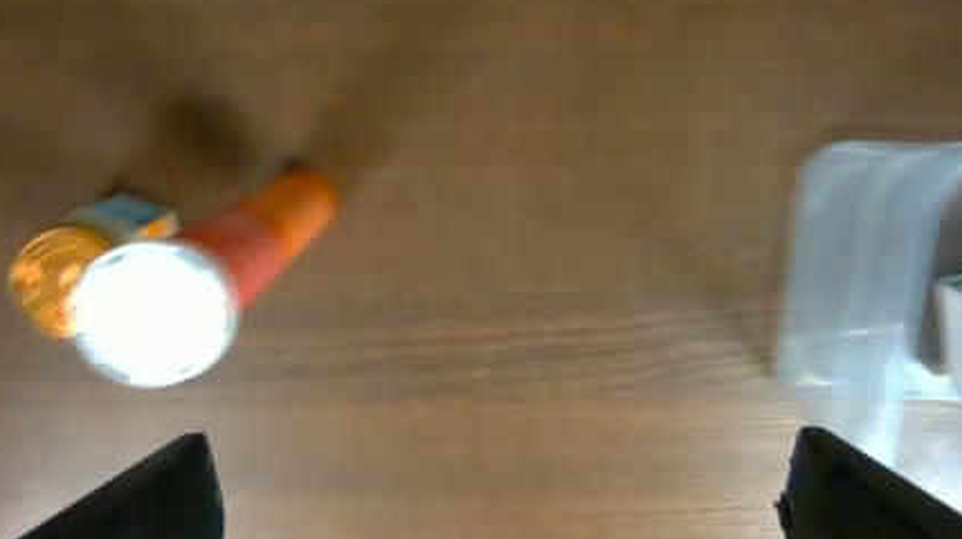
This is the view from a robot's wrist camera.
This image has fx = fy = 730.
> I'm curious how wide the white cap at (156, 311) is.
approx. 3.5 cm
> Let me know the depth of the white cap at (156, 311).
approx. 16.8 cm
